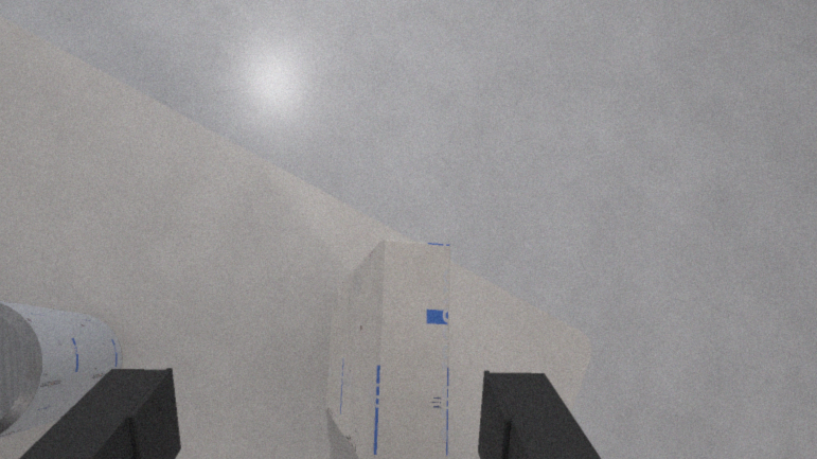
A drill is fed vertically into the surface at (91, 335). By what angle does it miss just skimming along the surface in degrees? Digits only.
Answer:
0
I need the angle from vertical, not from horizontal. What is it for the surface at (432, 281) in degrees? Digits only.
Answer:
90
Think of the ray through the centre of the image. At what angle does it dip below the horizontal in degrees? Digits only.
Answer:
70
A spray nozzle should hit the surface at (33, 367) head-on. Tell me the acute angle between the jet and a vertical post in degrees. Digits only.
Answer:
45
